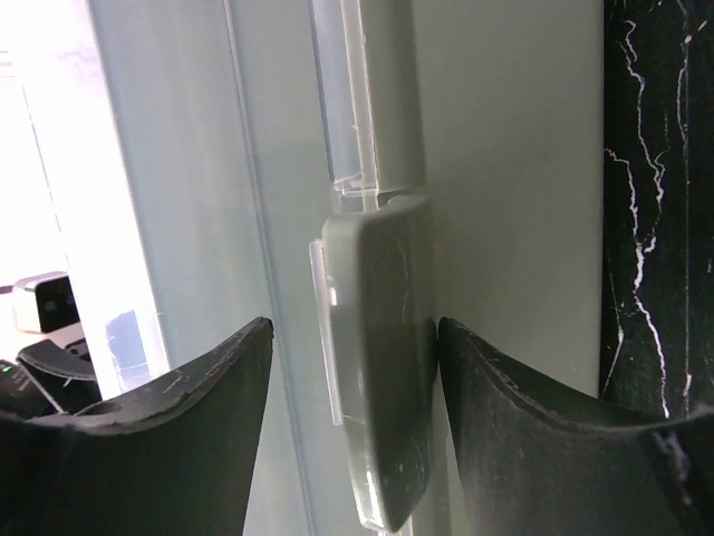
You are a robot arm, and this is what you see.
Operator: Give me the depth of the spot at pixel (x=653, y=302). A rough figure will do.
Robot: 18 centimeters
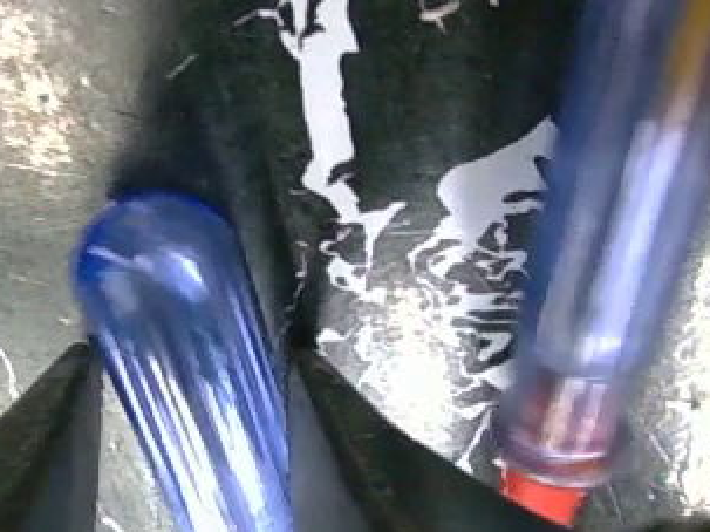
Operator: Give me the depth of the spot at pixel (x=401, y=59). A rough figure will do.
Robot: 12 centimeters
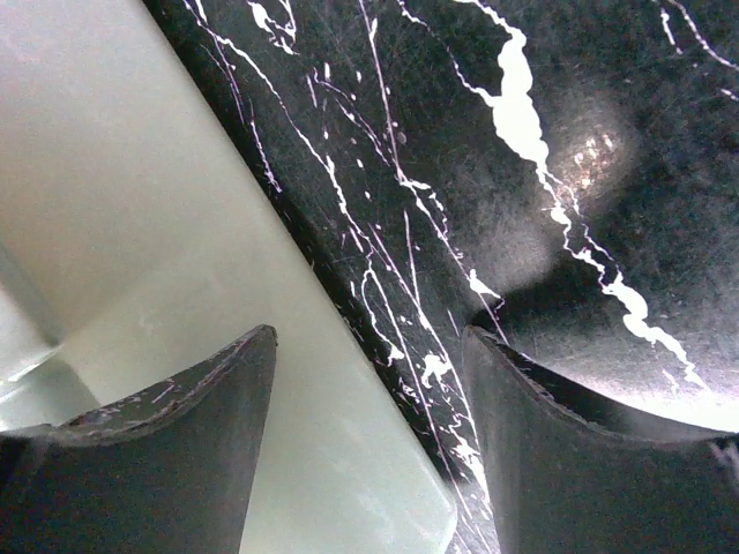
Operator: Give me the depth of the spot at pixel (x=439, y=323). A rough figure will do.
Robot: 16 centimeters
